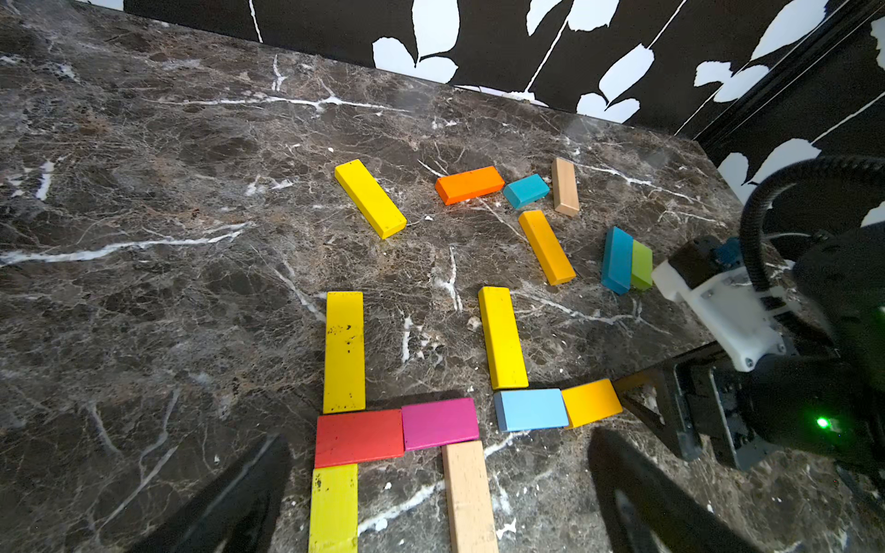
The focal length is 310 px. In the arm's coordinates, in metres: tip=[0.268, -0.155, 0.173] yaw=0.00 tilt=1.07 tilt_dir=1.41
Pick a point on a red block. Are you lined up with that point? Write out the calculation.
Red block: at (358, 438)
Spot straight below the gripper: (369, 467)
Error right in the picture ≈ -0.012 m
Error up in the picture ≈ 0.016 m
Picture right, in the arm's axes = (cos(yaw), sin(yaw)) = (cos(0.00), sin(0.00)) = (1.000, 0.000)
Picture up, in the arm's axes = (-sin(yaw), cos(yaw)) = (0.000, 1.000)
Move = error right × picture right + error up × picture up = -0.012 × (1.000, 0.000) + 0.016 × (0.000, 1.000) = (-0.012, 0.016) m
Target = tip + move = (0.268, -0.155) + (-0.012, 0.016) = (0.256, -0.139) m
Length of the move = √((-0.012)² + 0.016²) = 0.02000 m
Lined up (within 0.02 m)? 0.02000 ≥ 0.02, so no
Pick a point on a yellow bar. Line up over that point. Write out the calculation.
Yellow bar: at (344, 351)
Spot straight below the gripper: (369, 467)
Error right in the picture ≈ -0.031 m
Error up in the picture ≈ 0.072 m
Picture right, in the arm's axes = (cos(yaw), sin(yaw)) = (cos(0.00), sin(0.00)) = (1.000, 0.000)
Picture up, in the arm's axes = (-sin(yaw), cos(yaw)) = (0.000, 1.000)
Move = error right × picture right + error up × picture up = -0.031 × (1.000, 0.000) + 0.072 × (0.000, 1.000) = (-0.031, 0.072) m
Target = tip + move = (0.268, -0.155) + (-0.031, 0.072) = (0.237, -0.083) m
Length of the move = √((-0.031)² + 0.072²) = 0.078 m
Lined up before moving (within 0.02 m)? 0.078 ≥ 0.02, so no
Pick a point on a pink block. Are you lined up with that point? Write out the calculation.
Pink block: at (439, 424)
Spot straight below the gripper: (369, 467)
Error right in the picture ≈ 0.047 m
Error up in the picture ≈ 0.026 m
Picture right, in the arm's axes = (cos(yaw), sin(yaw)) = (cos(0.00), sin(0.00)) = (1.000, 0.000)
Picture up, in the arm's axes = (-sin(yaw), cos(yaw)) = (0.000, 1.000)
Move = error right × picture right + error up × picture up = 0.047 × (1.000, 0.000) + 0.026 × (0.000, 1.000) = (0.047, 0.026) m
Target = tip + move = (0.268, -0.155) + (0.047, 0.026) = (0.315, -0.129) m
Length of the move = √(0.047² + 0.026²) = 0.054 m
Lined up (within 0.02 m)? 0.054 ≥ 0.02, so no
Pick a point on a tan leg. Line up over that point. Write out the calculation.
Tan leg: at (469, 498)
Spot straight below the gripper: (369, 467)
Error right in the picture ≈ 0.069 m
Error up in the picture ≈ -0.017 m
Picture right, in the arm's axes = (cos(yaw), sin(yaw)) = (cos(0.00), sin(0.00)) = (1.000, 0.000)
Picture up, in the arm's axes = (-sin(yaw), cos(yaw)) = (0.000, 1.000)
Move = error right × picture right + error up × picture up = 0.069 × (1.000, 0.000) + (-0.017) × (0.000, 1.000) = (0.069, -0.017) m
Target = tip + move = (0.268, -0.155) + (0.069, -0.017) = (0.337, -0.172) m
Length of the move = √(0.069² + (-0.017)²) = 0.071 m
Lined up before moving (within 0.02 m)? 0.071 ≥ 0.02, so no
